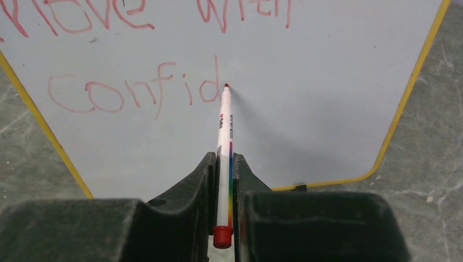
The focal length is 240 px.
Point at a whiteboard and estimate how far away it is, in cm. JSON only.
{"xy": [124, 65], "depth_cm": 19.0}
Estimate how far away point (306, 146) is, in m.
0.26
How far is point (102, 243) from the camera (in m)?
0.03
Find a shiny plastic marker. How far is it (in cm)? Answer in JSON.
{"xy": [222, 230], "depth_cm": 10.1}
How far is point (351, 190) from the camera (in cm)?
33.1
